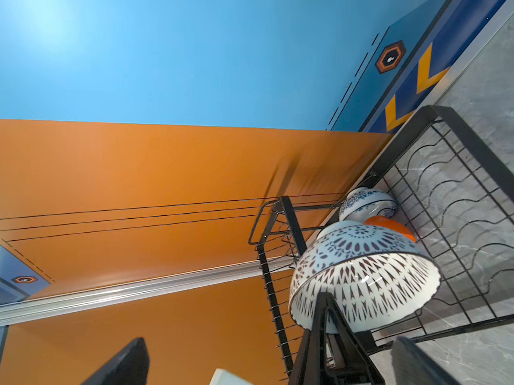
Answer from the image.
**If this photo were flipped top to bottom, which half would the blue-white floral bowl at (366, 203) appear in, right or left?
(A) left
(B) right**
(B)

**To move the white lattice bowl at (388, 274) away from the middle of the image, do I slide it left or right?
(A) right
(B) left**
(A)

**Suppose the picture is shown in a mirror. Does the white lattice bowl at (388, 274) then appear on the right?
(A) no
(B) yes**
(A)

